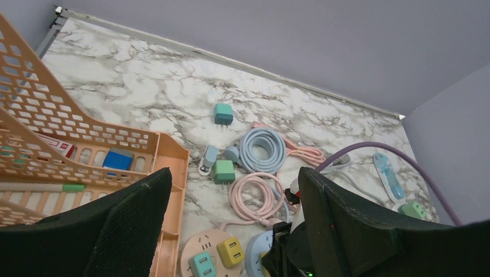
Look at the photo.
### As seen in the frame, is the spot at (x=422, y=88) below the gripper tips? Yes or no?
No.

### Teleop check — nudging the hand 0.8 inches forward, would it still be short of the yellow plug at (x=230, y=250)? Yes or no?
Yes

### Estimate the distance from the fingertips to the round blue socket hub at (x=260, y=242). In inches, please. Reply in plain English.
Estimated at 14.6 inches.

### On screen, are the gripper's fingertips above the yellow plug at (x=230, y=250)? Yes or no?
Yes.

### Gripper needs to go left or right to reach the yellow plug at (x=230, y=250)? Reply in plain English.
My answer: left.

